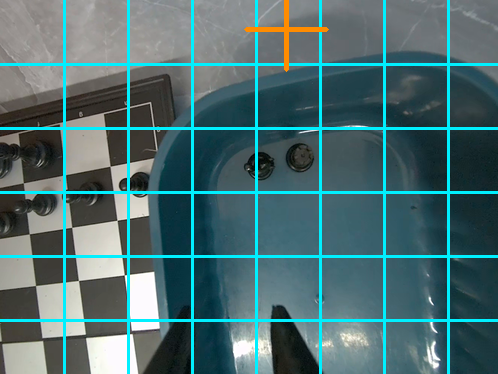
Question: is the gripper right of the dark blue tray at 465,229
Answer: no

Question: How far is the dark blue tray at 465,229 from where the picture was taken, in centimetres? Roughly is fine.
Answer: 13 cm

